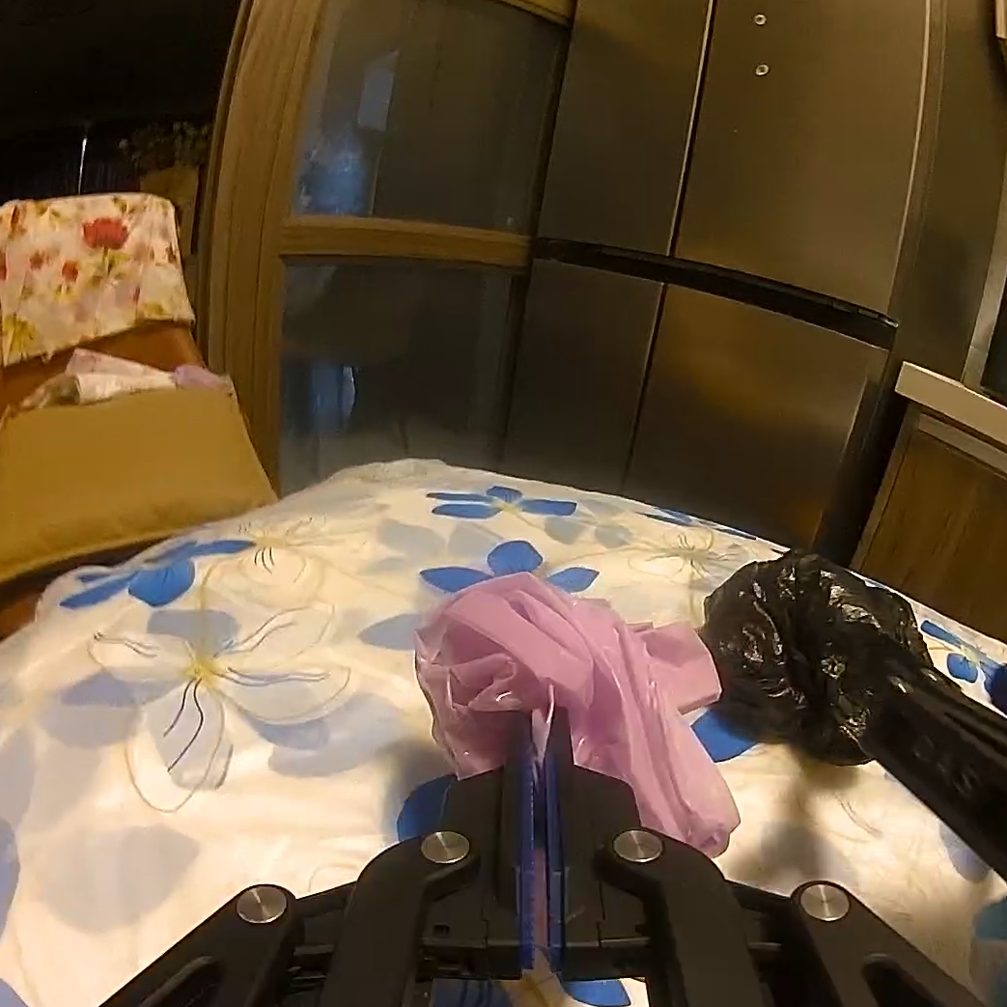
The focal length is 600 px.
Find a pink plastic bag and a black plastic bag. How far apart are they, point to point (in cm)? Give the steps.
Pink plastic bag: at (507, 644), depth ≈ 13.1 cm
Black plastic bag: at (802, 639), depth ≈ 22.2 cm
Difference in the image plane ≈ 11.3 cm
Depth difference = 22.2 − 13.1 = 9.1 cm
Total distance = √(difference in the image plane² + depth difference²) = √(11.3² + 9.1²) = 14.5 cm
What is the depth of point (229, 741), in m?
0.17
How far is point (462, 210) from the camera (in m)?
1.01
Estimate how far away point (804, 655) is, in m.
0.22
